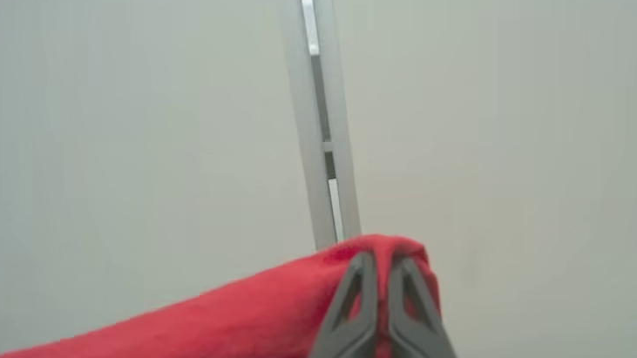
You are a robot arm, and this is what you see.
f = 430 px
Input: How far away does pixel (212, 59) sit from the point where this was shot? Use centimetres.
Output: about 77.0 cm
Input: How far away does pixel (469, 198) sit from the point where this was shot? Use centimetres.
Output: about 65.8 cm
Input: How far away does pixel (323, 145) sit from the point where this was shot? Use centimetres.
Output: about 72.6 cm
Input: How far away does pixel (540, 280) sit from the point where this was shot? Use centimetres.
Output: about 63.3 cm
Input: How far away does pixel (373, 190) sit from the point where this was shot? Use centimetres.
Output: about 70.6 cm
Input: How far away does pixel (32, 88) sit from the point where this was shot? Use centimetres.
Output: about 89.8 cm
